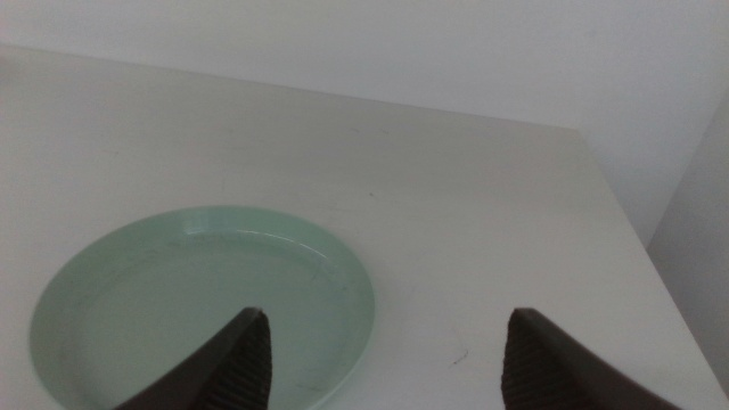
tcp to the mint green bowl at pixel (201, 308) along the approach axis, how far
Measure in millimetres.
About 173 mm.
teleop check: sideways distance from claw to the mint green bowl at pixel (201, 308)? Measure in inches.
4.2 in to the left.
